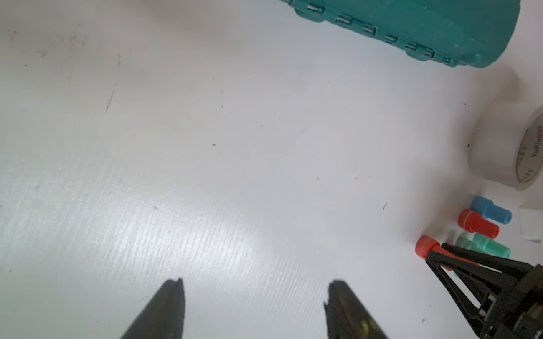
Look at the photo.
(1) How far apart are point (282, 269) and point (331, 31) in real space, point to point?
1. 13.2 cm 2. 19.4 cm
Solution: 2. 19.4 cm
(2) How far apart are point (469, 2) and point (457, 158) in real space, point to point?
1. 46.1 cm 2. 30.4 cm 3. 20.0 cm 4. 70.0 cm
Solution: 3. 20.0 cm
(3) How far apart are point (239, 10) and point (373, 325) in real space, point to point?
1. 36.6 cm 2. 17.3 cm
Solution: 2. 17.3 cm
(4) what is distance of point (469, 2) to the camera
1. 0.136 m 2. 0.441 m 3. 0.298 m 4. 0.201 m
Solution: 4. 0.201 m
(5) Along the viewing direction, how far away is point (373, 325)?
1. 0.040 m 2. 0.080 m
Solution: 2. 0.080 m
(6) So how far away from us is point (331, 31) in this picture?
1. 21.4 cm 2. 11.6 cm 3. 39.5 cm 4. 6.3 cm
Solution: 1. 21.4 cm
